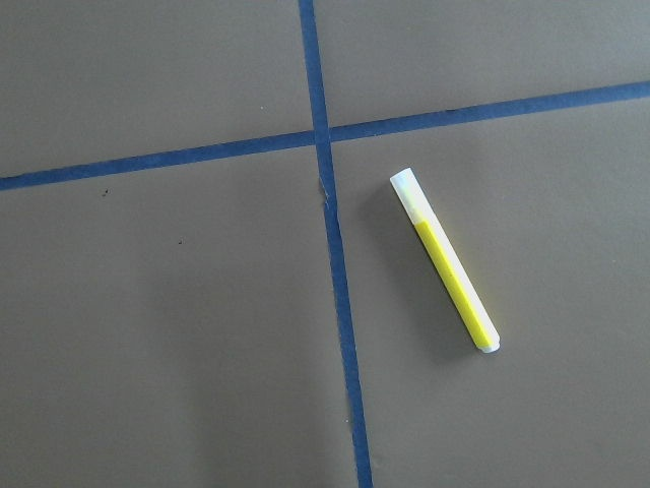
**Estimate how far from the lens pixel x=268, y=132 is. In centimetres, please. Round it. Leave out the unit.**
32

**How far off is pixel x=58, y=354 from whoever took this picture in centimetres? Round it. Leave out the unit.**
34

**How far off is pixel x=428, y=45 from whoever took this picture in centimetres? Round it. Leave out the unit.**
31

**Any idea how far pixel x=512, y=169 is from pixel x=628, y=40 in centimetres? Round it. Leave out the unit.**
11

